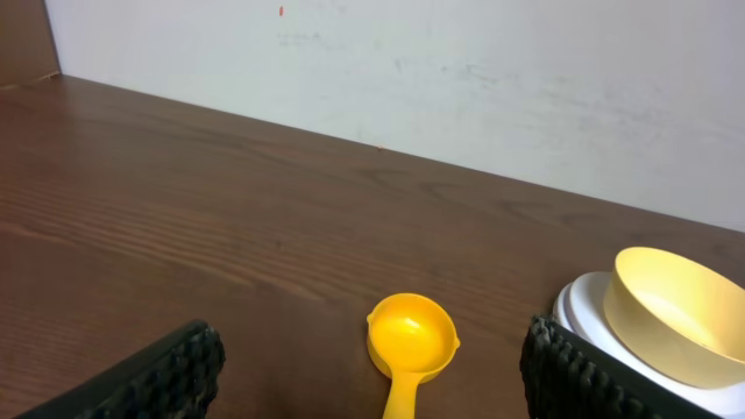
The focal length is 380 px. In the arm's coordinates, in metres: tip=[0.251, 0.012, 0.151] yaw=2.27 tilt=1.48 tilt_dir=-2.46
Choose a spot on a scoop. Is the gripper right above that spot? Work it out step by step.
Scoop: pixel (412, 339)
Spot straight below the gripper: below the image
Offset right in the image ≈ 0.062 m
Offset up in the image ≈ 0.133 m
Image right, in the arm's axes = (cos(yaw), sin(yaw)) = (cos(2.27), sin(2.27)) = (-0.644, 0.765)
Image up, in the arm's axes = (-sin(yaw), cos(yaw)) = (-0.765, -0.644)
Move = offset right × image right + offset up × image up = 0.062 × (-0.644, 0.765) + 0.133 × (-0.765, -0.644) = (-0.142, -0.038) m
Target = tip + move = (0.251, 0.012) + (-0.142, -0.038) = (0.109, -0.026) m
Distance to move = √((-0.142)² + (-0.038)²) = 0.147 m
Lined up (within 0.02 m)? 0.147 ≥ 0.02, so no
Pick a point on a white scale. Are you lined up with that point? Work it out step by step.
White scale: pixel (577, 306)
Spot straight below the gripper: below the image
Offset right in the image ≈ 0.206 m
Offset up in the image ≈ 0.170 m
Image right, in the arm's axes = (cos(yaw), sin(yaw)) = (cos(2.27), sin(2.27)) = (-0.644, 0.765)
Image up, in the arm's axes = (-sin(yaw), cos(yaw)) = (-0.765, -0.644)
Move = offset right × image right + offset up × image up = 0.206 × (-0.644, 0.765) + 0.170 × (-0.765, -0.644) = (-0.263, 0.048) m
Target = tip + move = (0.251, 0.012) + (-0.263, 0.048) = (-0.012, 0.060) m
Distance to move = √((-0.263)² + 0.048²) = 0.267 m
Lined up (within 0.02 m)? 0.267 ≥ 0.02, so no
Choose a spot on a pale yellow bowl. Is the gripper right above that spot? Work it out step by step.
Pale yellow bowl: pixel (673, 304)
Spot straight below the gripper: below the image
Offset right in the image ≈ 0.292 m
Offset up in the image ≈ 0.174 m
Image right, in the arm's axes = (cos(yaw), sin(yaw)) = (cos(2.27), sin(2.27)) = (-0.644, 0.765)
Image up, in the arm's axes = (-sin(yaw), cos(yaw)) = (-0.765, -0.644)
Move = offset right × image right + offset up × image up = 0.292 × (-0.644, 0.765) + 0.174 × (-0.765, -0.644) = (-0.321, 0.111) m
Target = tip + move = (0.251, 0.012) + (-0.321, 0.111) = (-0.070, 0.123) m
Distance to move = √((-0.321)² + 0.111²) = 0.340 m
Lined up (within 0.02 m)? 0.340 ≥ 0.02, so no
